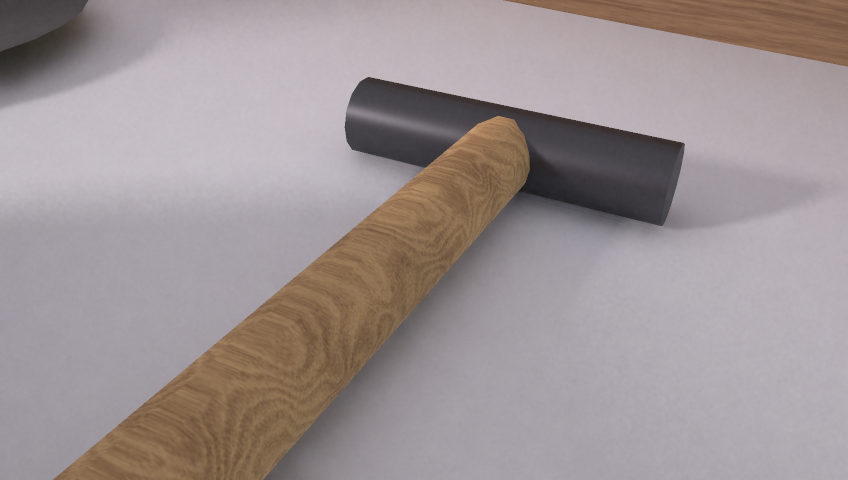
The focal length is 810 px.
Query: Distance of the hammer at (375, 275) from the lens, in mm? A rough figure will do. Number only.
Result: 179
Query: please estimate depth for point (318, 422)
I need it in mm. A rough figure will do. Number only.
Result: 171
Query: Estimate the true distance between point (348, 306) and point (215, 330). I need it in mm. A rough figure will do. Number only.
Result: 46
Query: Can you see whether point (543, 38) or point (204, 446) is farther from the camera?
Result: point (543, 38)
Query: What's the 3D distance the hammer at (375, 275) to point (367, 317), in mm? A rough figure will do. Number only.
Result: 11
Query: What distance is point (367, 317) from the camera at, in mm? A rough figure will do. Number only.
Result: 172
